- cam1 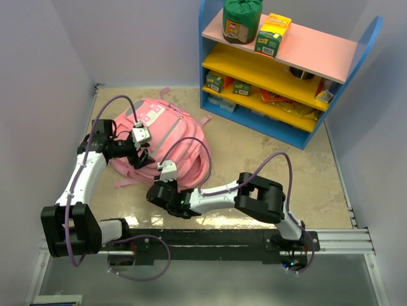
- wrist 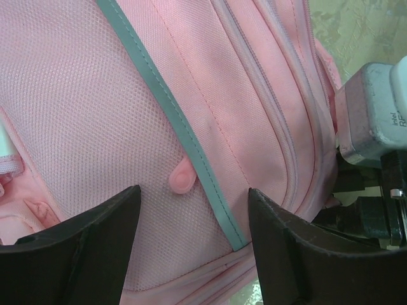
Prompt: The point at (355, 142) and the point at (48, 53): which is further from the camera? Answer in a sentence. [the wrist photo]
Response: Looking at the point at (355, 142) and the point at (48, 53), the one further back is the point at (355, 142).

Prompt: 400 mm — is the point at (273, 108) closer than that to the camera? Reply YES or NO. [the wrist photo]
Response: YES

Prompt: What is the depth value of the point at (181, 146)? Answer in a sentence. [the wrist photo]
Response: From where the picture was taken, the point at (181, 146) is about 134 mm away.

